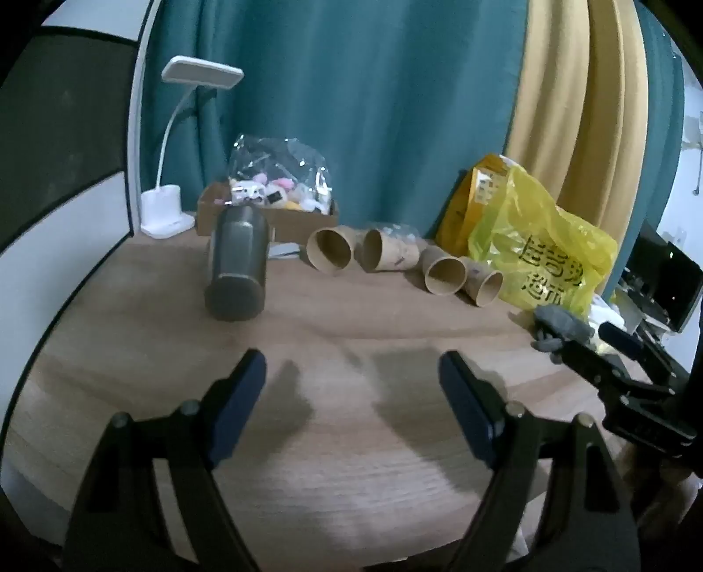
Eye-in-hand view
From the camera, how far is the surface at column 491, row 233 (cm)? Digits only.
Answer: 46.2
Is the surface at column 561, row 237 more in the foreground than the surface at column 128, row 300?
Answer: no
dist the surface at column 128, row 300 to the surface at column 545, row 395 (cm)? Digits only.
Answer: 56.6
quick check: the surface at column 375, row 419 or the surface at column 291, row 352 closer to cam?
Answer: surface at column 375, row 419
